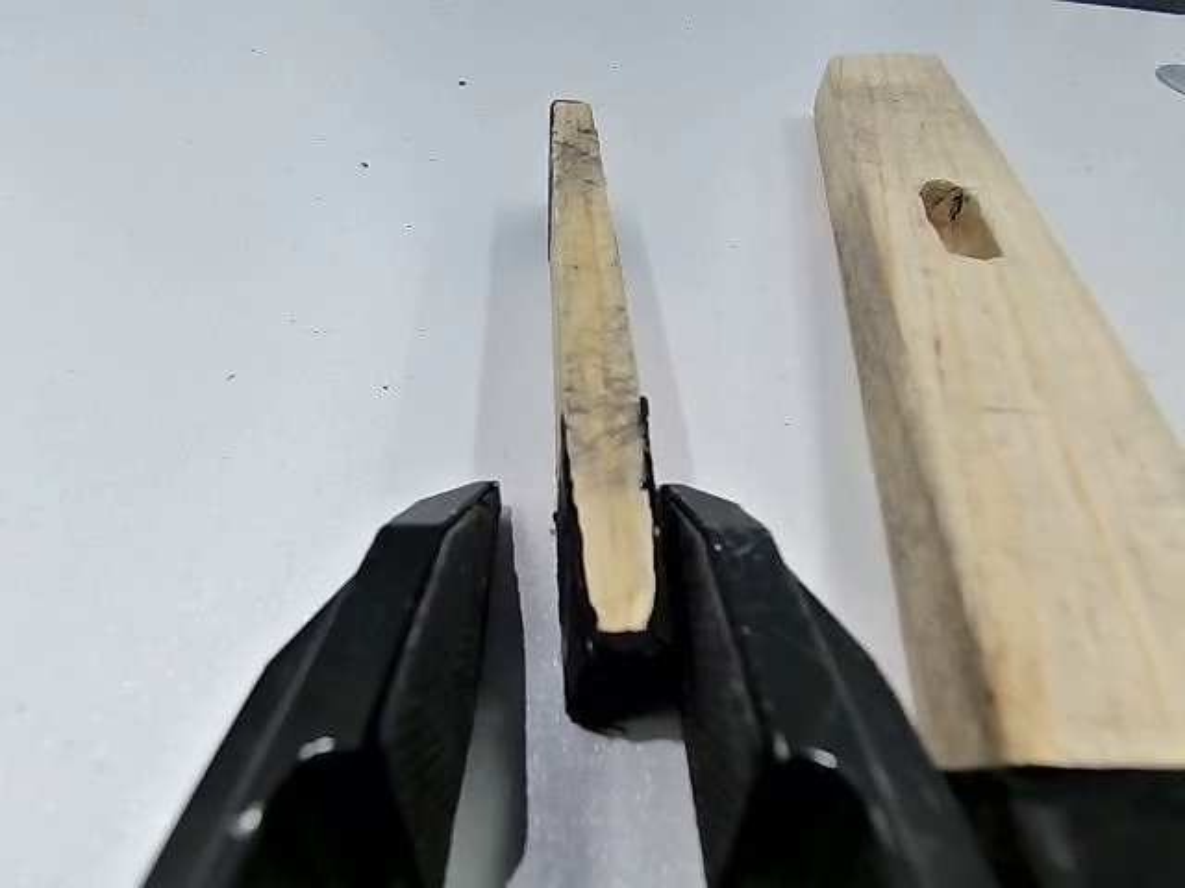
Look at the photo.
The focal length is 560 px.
### Quick check: the thin pale wooden crossbar wider than 0.031 metres? (yes/no)
No

